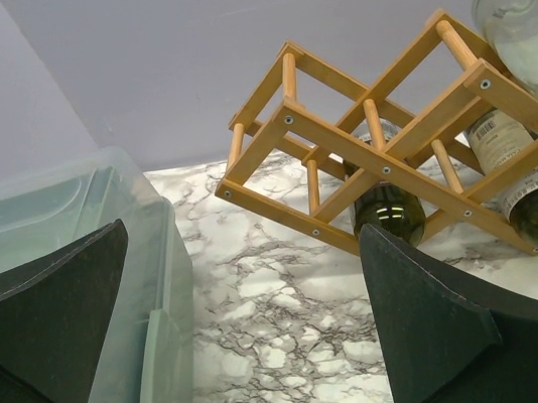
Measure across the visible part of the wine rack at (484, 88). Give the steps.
Actual span ≈ 26.4 cm
Edges: (265, 76), (514, 181)
Apparent span = √((514 − 265)² + (181 − 76)²) = 270 px
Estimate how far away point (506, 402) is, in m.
0.066
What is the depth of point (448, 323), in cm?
8.2
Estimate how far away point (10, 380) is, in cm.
8.0
